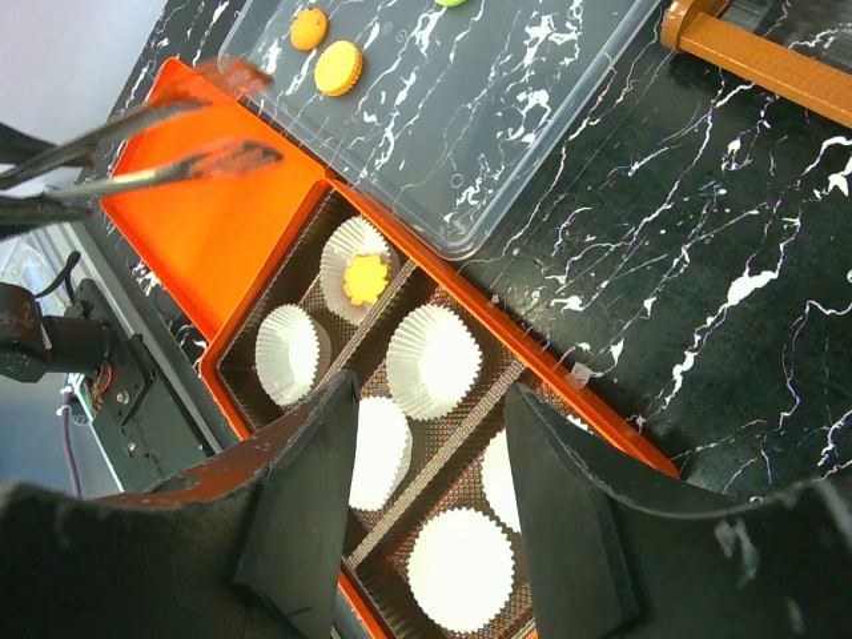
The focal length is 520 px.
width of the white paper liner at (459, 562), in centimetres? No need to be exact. 7 centimetres.
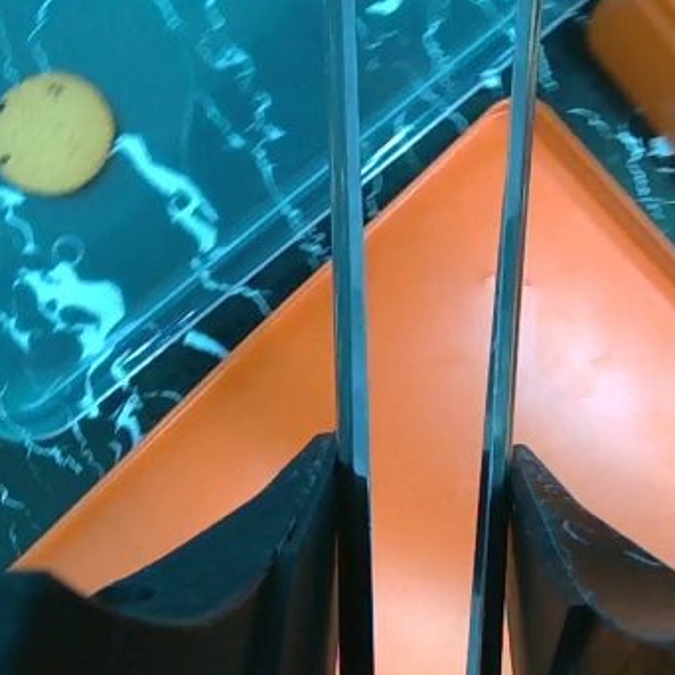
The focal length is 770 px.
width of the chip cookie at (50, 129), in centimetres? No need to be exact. 5 centimetres.
